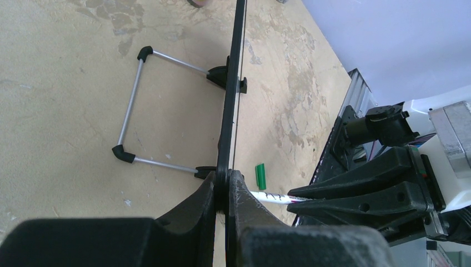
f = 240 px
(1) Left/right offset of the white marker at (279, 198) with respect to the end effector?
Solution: Should be 5.3 cm to the right.
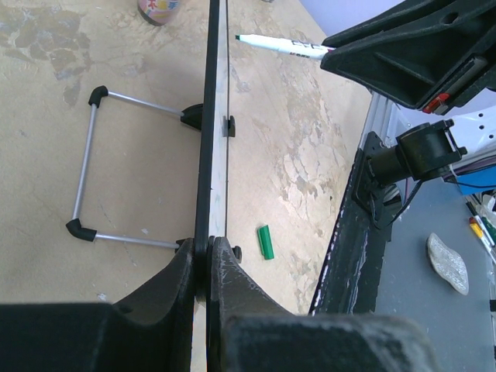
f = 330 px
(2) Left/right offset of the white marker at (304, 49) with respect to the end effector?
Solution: Should be 6.5 cm to the right.
